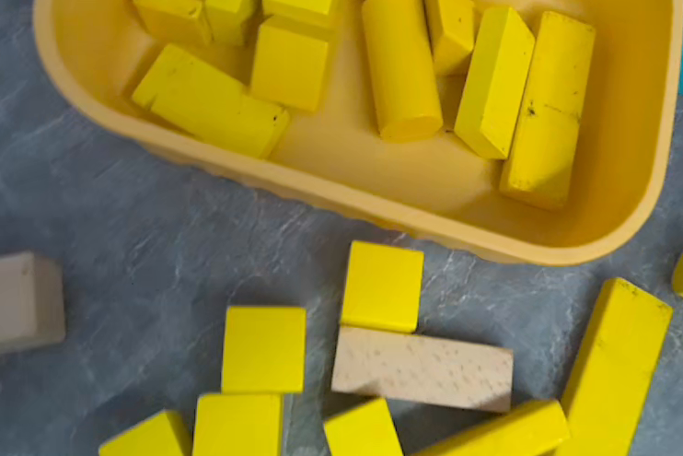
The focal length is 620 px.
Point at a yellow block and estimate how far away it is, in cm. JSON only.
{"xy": [626, 328], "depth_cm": 27.4}
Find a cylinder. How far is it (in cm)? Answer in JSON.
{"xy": [399, 52], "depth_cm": 27.9}
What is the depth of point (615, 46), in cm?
30.3
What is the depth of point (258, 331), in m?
0.236
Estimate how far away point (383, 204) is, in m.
0.219
